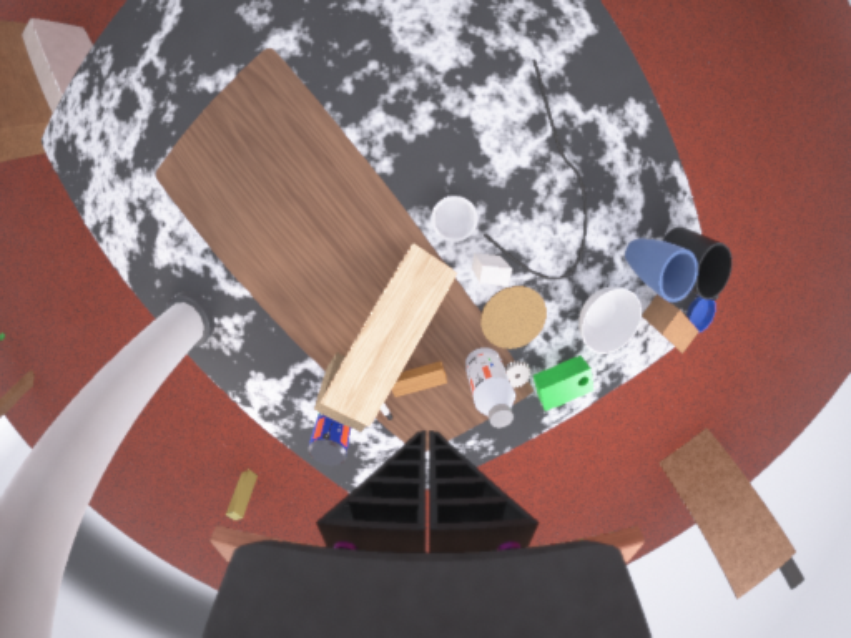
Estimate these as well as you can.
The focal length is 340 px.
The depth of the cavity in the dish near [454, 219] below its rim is 1.4 cm.
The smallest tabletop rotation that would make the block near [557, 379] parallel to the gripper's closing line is 22 degrees.
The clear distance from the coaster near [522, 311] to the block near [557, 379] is 6.6 cm.
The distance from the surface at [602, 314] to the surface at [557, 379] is 12.6 cm.
